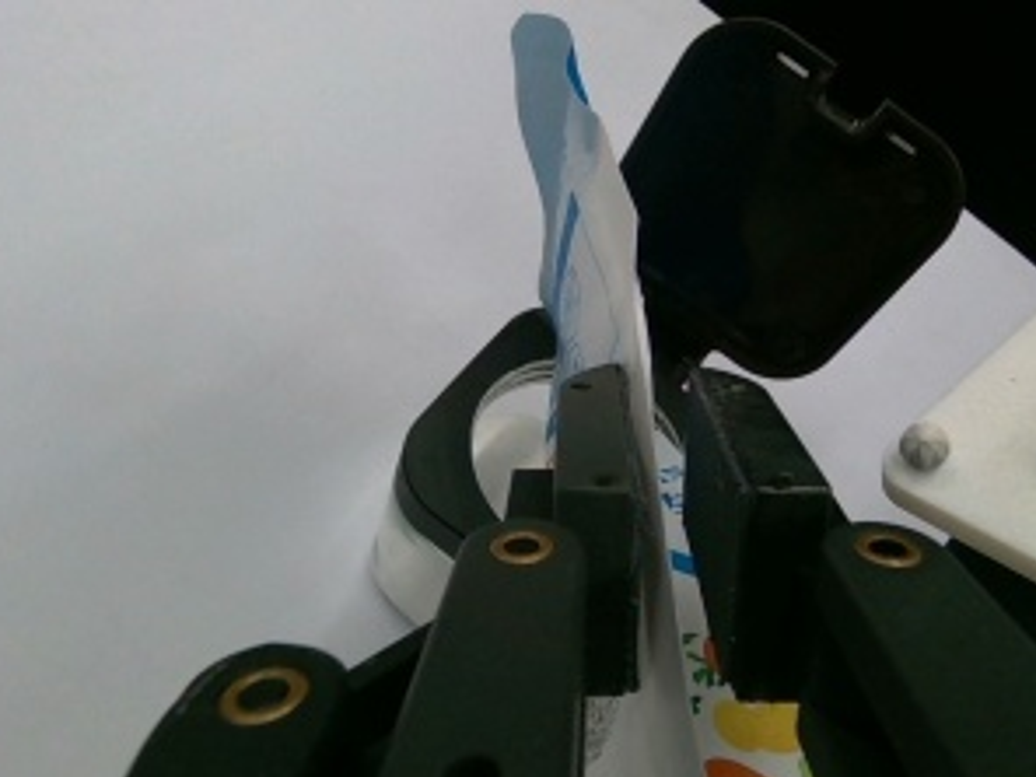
Query: Teleop here, how wide is the lid so I can set the jaws?
(A) 11.3 centimetres
(B) 7.2 centimetres
(C) 4.5 centimetres
Result: (B)
Query: What distance separates the lid from the camera?
(A) 31.3 centimetres
(B) 17.9 centimetres
Result: (B)
